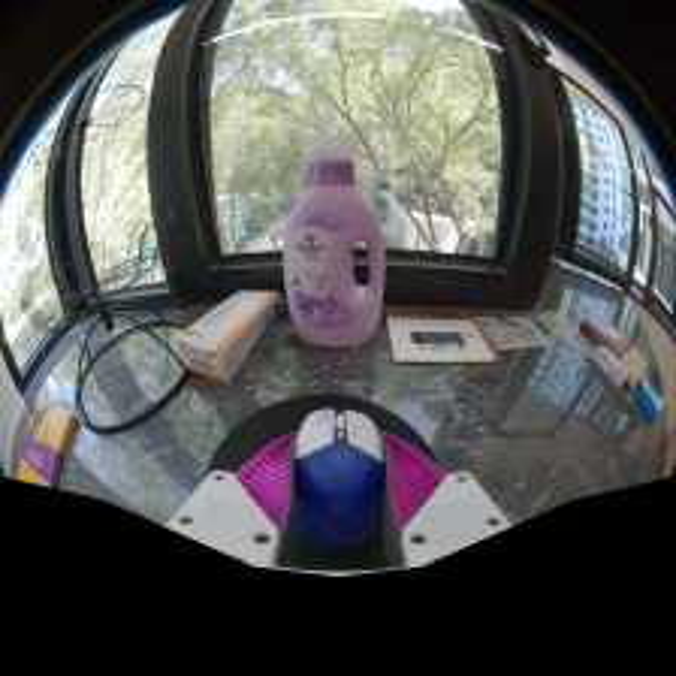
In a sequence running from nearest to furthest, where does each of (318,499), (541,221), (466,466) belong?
(318,499) → (466,466) → (541,221)

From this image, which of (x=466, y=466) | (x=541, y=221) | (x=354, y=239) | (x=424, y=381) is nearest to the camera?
(x=466, y=466)

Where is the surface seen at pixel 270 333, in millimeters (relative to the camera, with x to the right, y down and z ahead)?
(-105, -6, 396)

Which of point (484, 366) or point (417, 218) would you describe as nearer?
point (484, 366)

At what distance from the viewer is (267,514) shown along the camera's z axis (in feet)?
0.241

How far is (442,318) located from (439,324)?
22 millimetres

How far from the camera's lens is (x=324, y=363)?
1.107 ft

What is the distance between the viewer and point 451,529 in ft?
0.201

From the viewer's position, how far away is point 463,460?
21.4 cm

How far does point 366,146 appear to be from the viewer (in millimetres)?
351

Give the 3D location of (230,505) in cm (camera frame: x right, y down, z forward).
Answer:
(-3.8, 6.0, 7.4)

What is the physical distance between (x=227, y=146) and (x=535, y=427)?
62.6 cm

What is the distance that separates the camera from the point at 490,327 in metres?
0.397

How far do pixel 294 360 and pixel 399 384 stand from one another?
0.454ft

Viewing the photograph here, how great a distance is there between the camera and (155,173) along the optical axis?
0.967 ft

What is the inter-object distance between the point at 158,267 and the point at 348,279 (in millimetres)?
444

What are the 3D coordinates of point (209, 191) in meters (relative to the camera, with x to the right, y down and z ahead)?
(-0.231, -0.261, 0.379)

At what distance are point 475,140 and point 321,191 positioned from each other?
33.3cm

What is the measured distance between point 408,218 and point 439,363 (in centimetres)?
26.0

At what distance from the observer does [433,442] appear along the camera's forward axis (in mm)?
236

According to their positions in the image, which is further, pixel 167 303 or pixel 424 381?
pixel 167 303

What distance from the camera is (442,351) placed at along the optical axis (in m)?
0.347

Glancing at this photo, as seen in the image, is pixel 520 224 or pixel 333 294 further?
pixel 520 224
